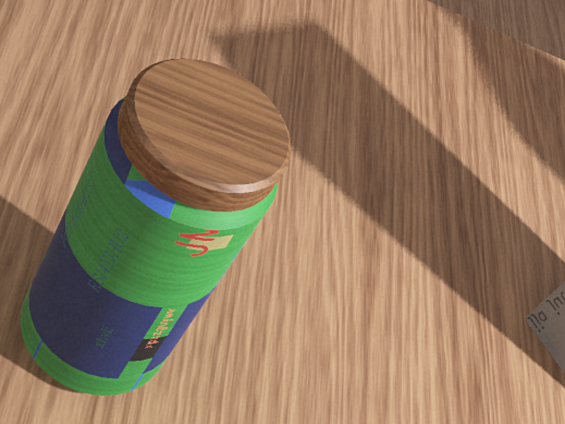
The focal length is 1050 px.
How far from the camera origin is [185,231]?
0.370 m

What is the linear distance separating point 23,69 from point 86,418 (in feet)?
0.665

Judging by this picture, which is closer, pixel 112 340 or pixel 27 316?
pixel 112 340

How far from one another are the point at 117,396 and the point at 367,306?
0.508ft

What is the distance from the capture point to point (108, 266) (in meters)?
0.393

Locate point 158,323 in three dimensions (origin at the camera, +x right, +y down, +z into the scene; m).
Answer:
(-0.049, 0.044, 0.416)

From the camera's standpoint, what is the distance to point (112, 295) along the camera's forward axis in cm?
40.2

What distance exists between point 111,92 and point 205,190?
23.7 centimetres

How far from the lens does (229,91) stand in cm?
38.8

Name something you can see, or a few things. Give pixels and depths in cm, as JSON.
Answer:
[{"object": "jar", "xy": [154, 223], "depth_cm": 36.9}]

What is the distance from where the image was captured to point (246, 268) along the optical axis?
1.776 feet

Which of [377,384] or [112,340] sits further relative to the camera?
[377,384]

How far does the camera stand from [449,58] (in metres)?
0.738

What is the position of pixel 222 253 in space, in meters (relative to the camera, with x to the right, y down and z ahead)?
(-0.022, 0.015, 0.389)

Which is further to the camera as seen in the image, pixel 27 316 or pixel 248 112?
pixel 27 316

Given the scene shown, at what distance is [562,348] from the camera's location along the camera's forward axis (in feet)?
1.936

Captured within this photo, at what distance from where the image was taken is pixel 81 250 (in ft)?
1.309

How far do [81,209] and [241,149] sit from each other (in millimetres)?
68
